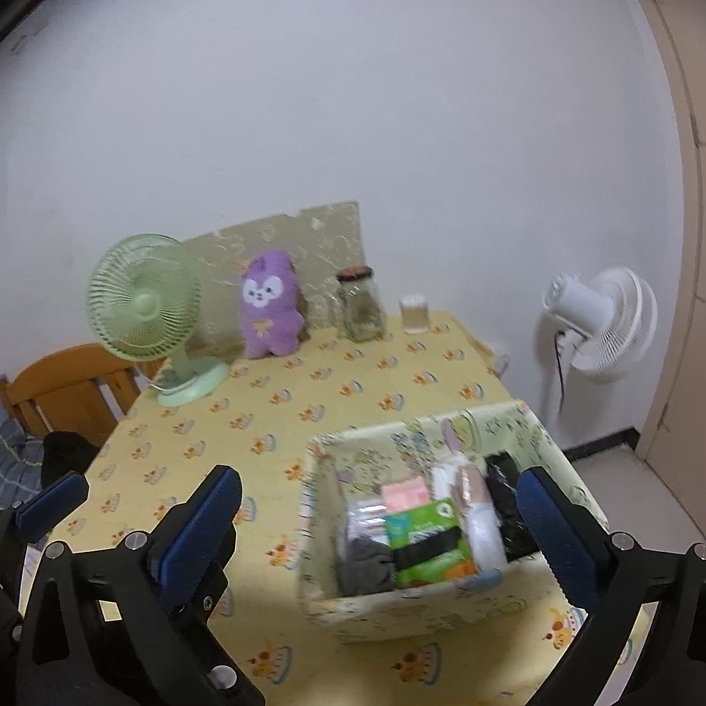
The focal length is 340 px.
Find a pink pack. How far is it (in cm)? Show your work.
Location: (405, 495)
Edge pixels: (383, 501), (428, 489)
Size in the image = √((428 - 383)² + (501 - 489)²) = 47 px
Real size ≈ 4.0 cm
Depth = focal length × real size / size in the image = 340 × 4.0 / 47 = 28.9 cm
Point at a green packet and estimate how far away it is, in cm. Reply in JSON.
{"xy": [424, 531], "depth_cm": 21.6}
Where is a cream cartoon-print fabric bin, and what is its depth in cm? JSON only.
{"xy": [397, 610], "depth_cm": 15.3}
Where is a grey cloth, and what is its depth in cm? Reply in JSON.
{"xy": [364, 563], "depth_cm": 20.5}
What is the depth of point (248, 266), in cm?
65.5
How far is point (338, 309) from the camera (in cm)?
76.2
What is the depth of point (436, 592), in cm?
14.9
